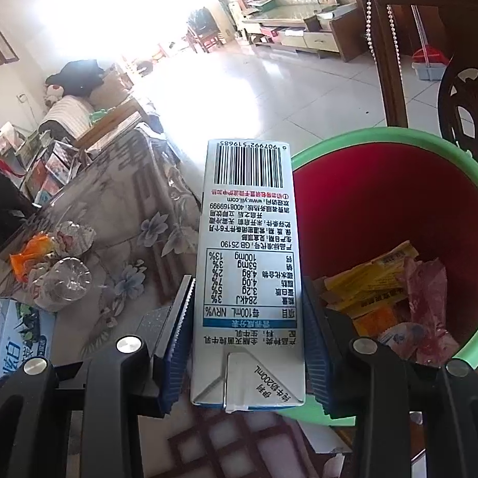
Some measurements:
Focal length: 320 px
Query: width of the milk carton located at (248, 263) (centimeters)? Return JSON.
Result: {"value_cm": 3.6}
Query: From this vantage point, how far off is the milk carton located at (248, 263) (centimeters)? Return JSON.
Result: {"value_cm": 10.9}
